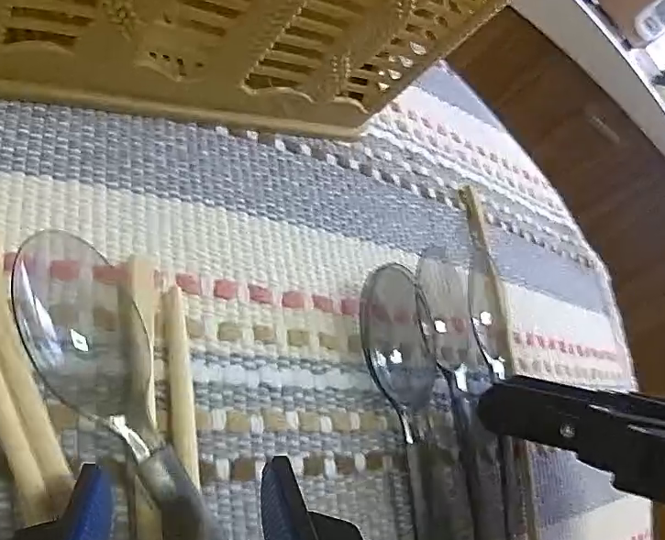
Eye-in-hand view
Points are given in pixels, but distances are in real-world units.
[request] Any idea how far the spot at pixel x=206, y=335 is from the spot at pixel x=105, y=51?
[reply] Around 95 millimeters.
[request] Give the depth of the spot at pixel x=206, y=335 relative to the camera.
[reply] Around 164 millimeters.
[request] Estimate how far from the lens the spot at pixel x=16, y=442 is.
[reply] Around 110 millimeters.
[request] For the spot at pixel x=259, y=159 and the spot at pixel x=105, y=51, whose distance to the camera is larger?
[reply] The spot at pixel x=259, y=159.
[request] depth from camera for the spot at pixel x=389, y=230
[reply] Around 244 millimeters.
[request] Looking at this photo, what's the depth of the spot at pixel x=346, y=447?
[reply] Around 179 millimeters.
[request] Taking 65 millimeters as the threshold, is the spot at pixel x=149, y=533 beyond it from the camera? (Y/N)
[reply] Y.
